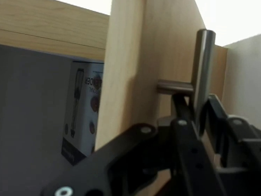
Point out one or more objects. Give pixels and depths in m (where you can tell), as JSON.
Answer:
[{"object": "handle", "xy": [202, 60], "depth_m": 0.153}, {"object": "door", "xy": [162, 43]}]

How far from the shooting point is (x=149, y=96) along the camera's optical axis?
0.161 m

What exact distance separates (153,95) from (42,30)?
0.700ft

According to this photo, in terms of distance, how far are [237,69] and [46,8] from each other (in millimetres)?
384

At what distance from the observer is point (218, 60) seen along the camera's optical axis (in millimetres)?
520

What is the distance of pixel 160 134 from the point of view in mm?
126

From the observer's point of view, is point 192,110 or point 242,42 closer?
point 192,110

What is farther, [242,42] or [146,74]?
[242,42]

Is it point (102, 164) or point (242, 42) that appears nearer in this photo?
point (102, 164)

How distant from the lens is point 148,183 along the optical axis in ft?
0.404

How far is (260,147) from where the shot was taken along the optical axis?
97 mm

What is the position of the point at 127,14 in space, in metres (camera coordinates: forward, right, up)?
(0.144, -0.002, 0.048)

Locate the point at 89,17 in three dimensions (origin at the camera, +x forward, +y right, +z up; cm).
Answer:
(35.2, -5.5, 11.0)

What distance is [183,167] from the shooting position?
0.088 metres

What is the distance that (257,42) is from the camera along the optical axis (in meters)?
0.486

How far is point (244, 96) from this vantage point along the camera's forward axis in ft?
1.640
